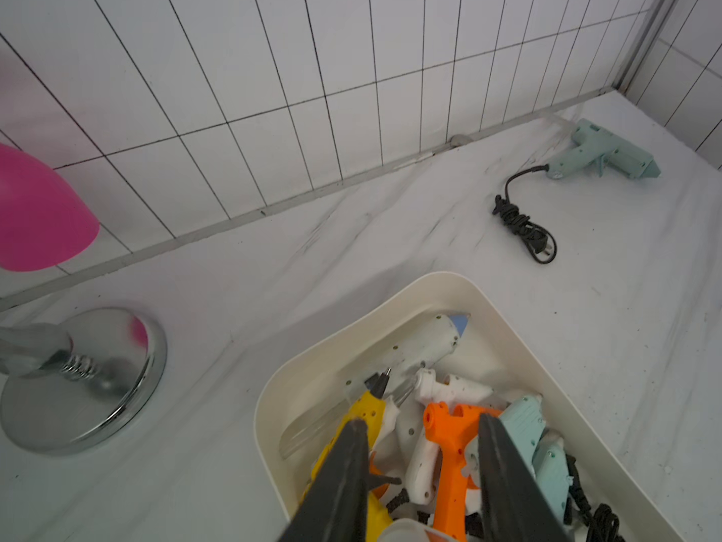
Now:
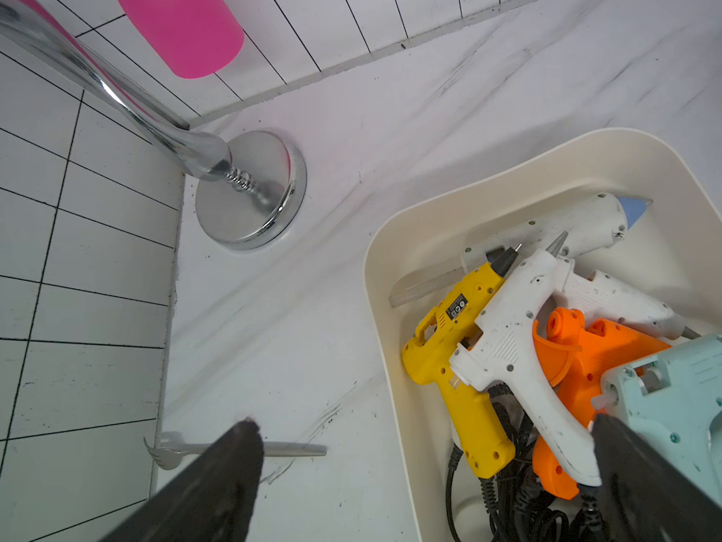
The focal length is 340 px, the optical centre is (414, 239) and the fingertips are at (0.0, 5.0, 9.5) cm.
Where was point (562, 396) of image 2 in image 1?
[444, 478]
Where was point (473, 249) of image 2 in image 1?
[352, 380]
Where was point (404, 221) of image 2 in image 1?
[288, 372]
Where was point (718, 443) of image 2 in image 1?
[540, 474]
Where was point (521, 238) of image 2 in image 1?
[390, 362]
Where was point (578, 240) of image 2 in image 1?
[430, 354]
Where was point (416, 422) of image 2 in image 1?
out of view
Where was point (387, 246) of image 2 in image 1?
[273, 399]
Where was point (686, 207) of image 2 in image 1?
[487, 316]
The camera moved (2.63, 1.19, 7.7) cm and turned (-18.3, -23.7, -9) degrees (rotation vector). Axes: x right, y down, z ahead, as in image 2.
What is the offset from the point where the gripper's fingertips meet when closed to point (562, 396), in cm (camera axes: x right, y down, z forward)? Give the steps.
In image 1: (444, 478)
Lens distortion: small, but non-square pixels can throw off triangulation
Depth: about 22.2 cm
Right of the camera: about 9.6 cm
Down from the camera: about 9.6 cm
Offset = (right, down, depth) - fingertips = (9.6, 9.6, 22.2) - (0.0, 5.0, 9.5) = (9.6, 4.6, 12.7) cm
If I closed now, would that point be between the fingertips? no
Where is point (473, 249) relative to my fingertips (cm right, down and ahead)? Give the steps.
In image 1: (352, 380)
Lens distortion: small, but non-square pixels can throw off triangulation
Depth: about 30.0 cm
Right of the camera = (x - centre x) * depth / focal length = (473 - 414) * 30.0 / 340 = 5.2 cm
Down from the camera = (y - centre y) * depth / focal length = (249 - 239) * 30.0 / 340 = 0.9 cm
Offset = (right, down, depth) - fingertips = (5.2, 0.9, 30.0) - (0.0, 5.0, 9.5) = (5.2, -4.1, 20.5) cm
If I closed now, would that point be between the fingertips? no
